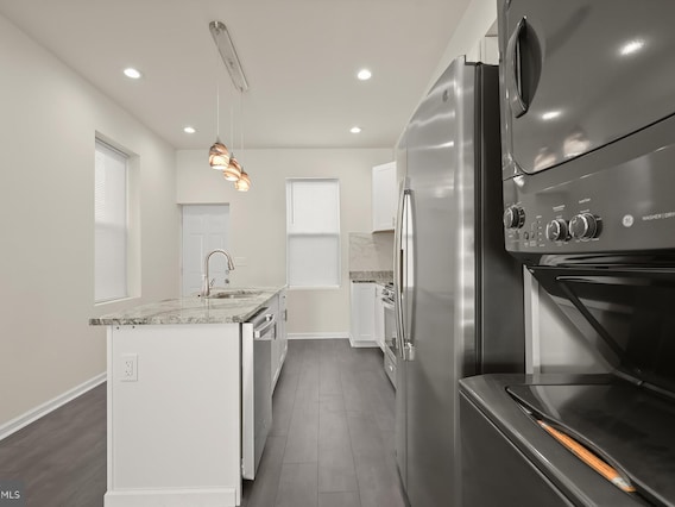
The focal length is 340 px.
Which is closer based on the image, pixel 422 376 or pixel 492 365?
pixel 492 365

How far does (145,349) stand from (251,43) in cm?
250

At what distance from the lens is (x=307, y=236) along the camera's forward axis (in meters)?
5.56

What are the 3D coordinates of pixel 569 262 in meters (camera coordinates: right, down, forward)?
(0.46, 0.02, 0.71)

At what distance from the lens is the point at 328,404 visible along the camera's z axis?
288cm

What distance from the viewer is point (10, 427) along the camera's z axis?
2.34 metres

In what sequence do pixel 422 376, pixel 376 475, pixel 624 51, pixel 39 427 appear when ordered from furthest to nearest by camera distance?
1. pixel 39 427
2. pixel 376 475
3. pixel 422 376
4. pixel 624 51

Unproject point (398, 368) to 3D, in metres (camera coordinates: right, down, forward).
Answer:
(0.32, 0.60, 1.83)

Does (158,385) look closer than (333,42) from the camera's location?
Yes

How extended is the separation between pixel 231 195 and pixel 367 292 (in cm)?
265

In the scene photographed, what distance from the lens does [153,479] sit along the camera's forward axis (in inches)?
63.8

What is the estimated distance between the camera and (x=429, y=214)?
1293mm

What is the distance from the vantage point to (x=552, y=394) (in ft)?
2.71

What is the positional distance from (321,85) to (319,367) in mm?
3021

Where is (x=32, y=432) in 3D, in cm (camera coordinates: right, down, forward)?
(-217, 127, 237)

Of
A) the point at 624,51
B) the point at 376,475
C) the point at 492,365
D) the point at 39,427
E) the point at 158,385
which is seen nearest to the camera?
the point at 624,51

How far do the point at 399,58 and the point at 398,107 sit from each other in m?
1.00

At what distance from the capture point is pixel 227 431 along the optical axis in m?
1.65

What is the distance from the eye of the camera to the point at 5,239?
2.41 m

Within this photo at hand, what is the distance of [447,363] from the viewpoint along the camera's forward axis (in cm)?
113

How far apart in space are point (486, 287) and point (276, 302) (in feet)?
8.04

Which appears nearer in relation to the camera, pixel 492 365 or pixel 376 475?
pixel 492 365

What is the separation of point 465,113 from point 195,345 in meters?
1.52
